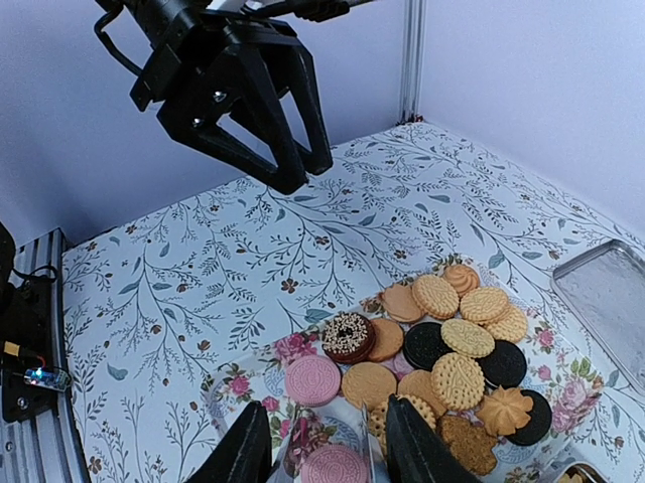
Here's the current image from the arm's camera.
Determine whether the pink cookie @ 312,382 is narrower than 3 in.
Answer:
yes
